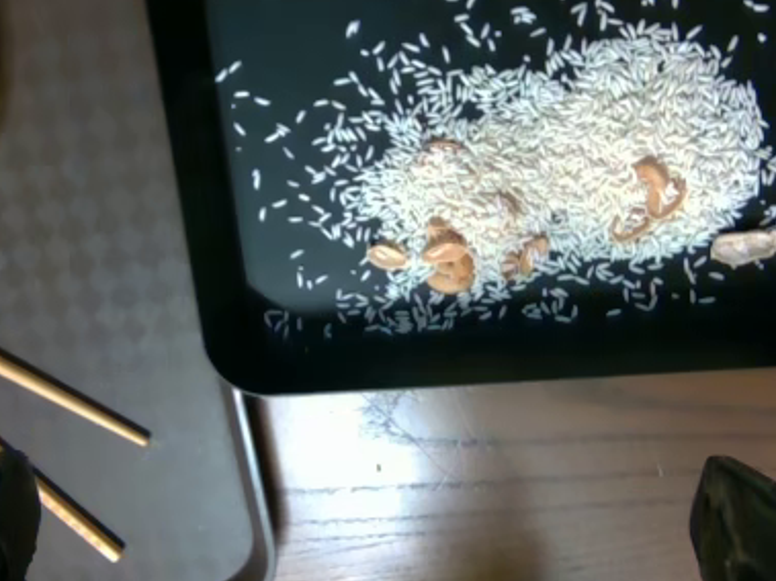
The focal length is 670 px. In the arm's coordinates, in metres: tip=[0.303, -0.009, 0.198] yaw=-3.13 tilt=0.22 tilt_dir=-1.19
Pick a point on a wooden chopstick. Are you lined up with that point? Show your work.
Wooden chopstick: pixel (109, 547)
Spot straight below the gripper: (397, 246)
Offset right in the picture ~ -0.151 m
Offset up in the picture ~ -0.166 m
Picture right, in the arm's axes = (cos(yaw), sin(yaw)) = (cos(-3.13), sin(-3.13)) = (-1.000, -0.012)
Picture up, in the arm's axes = (-sin(yaw), cos(yaw)) = (0.012, -1.000)
Move = offset right * picture right + offset up * picture up = -0.151 * (-1.000, -0.012) + (-0.166) * (0.012, -1.000) = (0.149, 0.168) m
Target = tip + move = (0.303, -0.009) + (0.149, 0.168) = (0.452, 0.159) m
Distance to move = sqrt(0.149**2 + 0.168**2) = 0.225 m
Lined up (within 0.02 m)? 0.225 >= 0.02, so no
